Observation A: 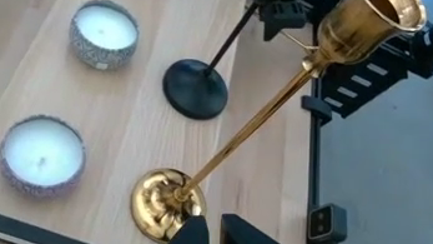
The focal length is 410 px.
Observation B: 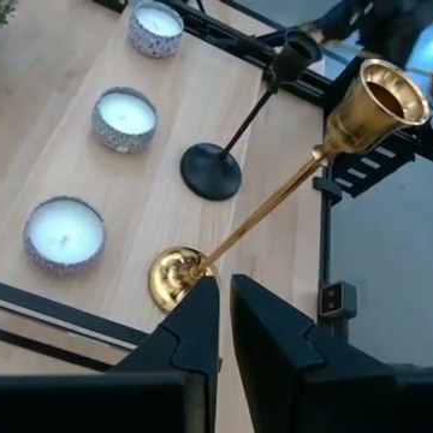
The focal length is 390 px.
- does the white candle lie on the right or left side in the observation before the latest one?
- Left.
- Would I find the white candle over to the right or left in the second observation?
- Left.
